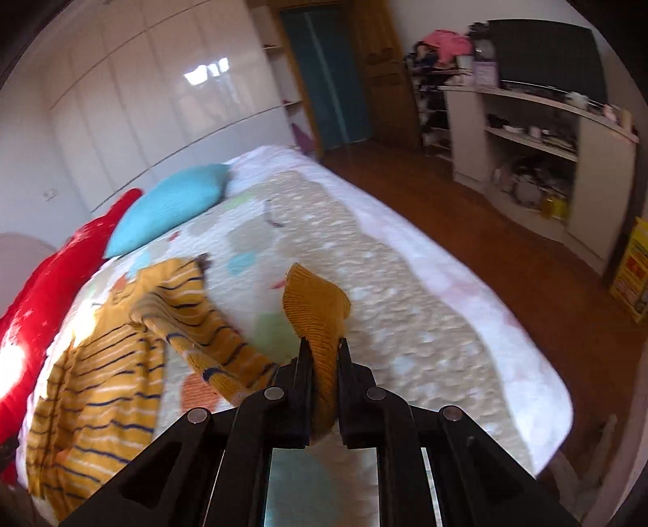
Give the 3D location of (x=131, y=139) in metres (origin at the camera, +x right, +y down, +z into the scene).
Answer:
(-1.620, -1.201, 1.420)

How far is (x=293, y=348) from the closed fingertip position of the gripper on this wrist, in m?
0.104

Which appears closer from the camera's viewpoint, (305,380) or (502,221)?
(305,380)

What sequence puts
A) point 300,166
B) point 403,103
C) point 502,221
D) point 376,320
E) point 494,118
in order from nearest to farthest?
1. point 376,320
2. point 300,166
3. point 494,118
4. point 502,221
5. point 403,103

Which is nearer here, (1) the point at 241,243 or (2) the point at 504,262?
(1) the point at 241,243

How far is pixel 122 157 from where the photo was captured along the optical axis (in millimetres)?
1474

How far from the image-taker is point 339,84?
239.6 cm

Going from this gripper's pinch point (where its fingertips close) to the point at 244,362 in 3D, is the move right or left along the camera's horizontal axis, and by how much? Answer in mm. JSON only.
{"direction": "left", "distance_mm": 71}

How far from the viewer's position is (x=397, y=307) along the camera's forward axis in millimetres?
237

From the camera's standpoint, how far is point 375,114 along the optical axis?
2461 mm

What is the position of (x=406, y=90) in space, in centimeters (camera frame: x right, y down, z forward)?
(81.7, -177.8, 174.1)

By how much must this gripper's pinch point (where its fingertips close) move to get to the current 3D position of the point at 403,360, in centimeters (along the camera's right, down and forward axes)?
(6.8, 3.1, 6.3)

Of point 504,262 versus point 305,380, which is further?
point 504,262

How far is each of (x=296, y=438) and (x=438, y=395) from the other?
0.475 ft

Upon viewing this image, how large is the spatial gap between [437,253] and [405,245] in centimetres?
4.5

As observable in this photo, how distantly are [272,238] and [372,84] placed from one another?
292.4 cm

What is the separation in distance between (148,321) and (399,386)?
25.4cm

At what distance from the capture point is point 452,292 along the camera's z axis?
0.793ft

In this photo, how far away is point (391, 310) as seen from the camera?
235 mm

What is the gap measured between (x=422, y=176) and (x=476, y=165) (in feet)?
2.249

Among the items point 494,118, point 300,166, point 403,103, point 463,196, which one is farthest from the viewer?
point 403,103

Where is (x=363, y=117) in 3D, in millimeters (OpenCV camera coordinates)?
(573, -2117, 2733)

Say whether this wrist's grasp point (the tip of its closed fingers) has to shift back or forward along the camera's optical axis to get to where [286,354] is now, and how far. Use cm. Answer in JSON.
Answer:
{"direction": "forward", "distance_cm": 9.3}

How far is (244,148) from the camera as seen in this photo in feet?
6.029

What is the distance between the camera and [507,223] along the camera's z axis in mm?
1152

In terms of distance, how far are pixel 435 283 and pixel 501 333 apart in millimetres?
94

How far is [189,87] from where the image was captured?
1.356 metres
